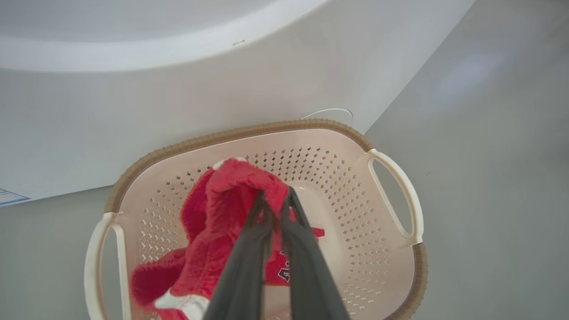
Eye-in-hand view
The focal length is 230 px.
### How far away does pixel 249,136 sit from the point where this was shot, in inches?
10.1 inches

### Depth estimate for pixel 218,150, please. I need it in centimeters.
25.3 centimeters

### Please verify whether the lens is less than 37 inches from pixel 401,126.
yep

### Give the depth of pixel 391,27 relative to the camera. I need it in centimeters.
19.4 centimeters

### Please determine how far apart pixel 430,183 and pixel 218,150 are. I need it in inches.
15.3 inches

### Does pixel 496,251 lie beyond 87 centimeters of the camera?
nope

